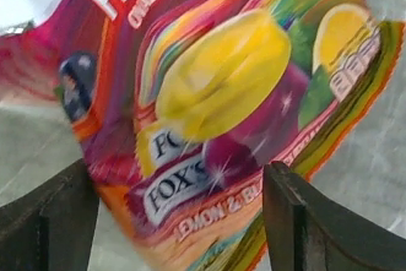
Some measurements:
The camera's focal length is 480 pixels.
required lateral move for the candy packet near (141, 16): left
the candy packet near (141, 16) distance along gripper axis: 2 cm
